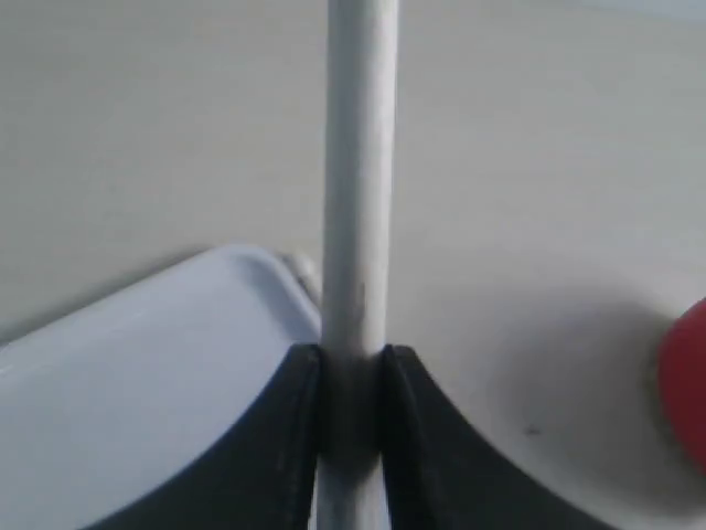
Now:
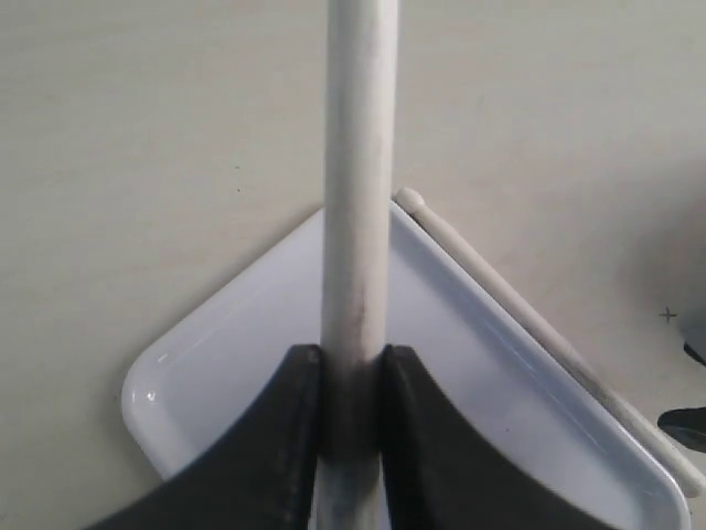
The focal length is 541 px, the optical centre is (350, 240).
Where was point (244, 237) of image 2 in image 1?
[105, 260]
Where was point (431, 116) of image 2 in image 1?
hidden
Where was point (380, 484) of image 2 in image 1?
moved
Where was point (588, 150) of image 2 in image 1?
[485, 250]
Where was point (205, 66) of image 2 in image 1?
[112, 63]
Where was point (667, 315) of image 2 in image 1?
[530, 431]
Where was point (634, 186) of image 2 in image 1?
[520, 294]
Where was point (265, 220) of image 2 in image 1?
[135, 245]
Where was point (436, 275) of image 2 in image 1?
hidden
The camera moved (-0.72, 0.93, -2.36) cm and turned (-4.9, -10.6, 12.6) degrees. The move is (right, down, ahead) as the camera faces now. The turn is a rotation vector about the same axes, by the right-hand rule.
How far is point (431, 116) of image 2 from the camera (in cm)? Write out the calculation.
In image 1: hidden, so can't triangulate
Depth ≈ 37.0 cm
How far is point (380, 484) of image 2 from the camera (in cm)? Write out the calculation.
In image 1: it moved, so can't triangulate
Depth ≈ 10.8 cm
